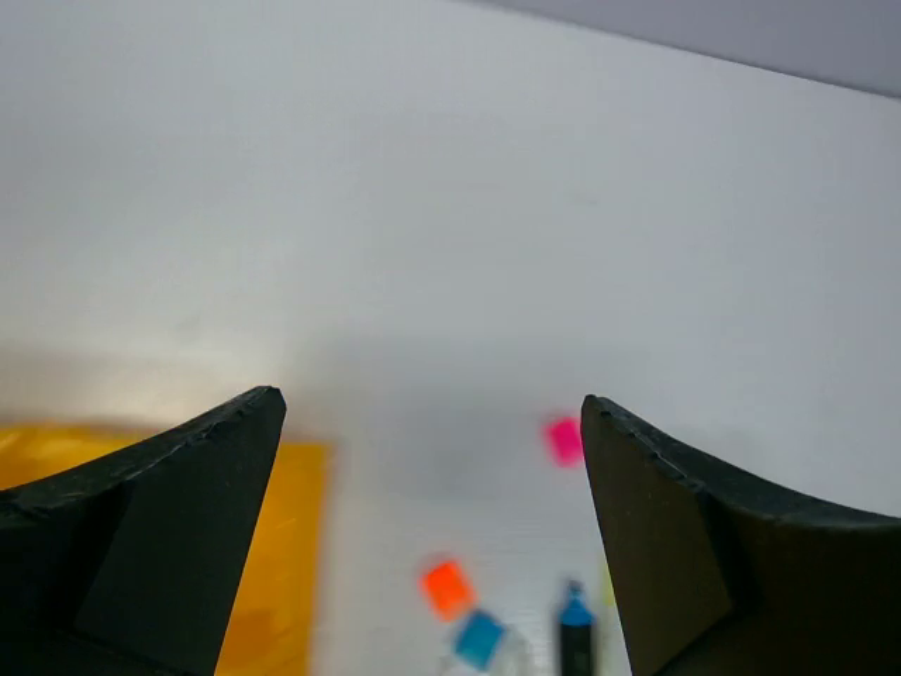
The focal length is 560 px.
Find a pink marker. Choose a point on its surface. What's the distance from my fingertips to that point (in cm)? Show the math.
Where the fingertips would meet: at (427, 405), depth ~ 14.9 cm
Pink marker: at (565, 437), depth ~ 40.6 cm
Ahead = object depth - fingertip depth = 40.6 - 14.9 = 25.7 cm
Right of the fingertips ~ 9.0 cm
Down from the fingertips ~ 5.2 cm
Distance = sqrt(ahead**2 + right**2 + down**2) = sqrt(25.7**2 + 9.0**2 + 5.2**2) = 27.7 cm
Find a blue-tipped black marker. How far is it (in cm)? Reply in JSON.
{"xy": [577, 620], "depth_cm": 38.4}
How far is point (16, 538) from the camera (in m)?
0.061
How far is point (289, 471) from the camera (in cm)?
31.3
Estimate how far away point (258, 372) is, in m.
0.356
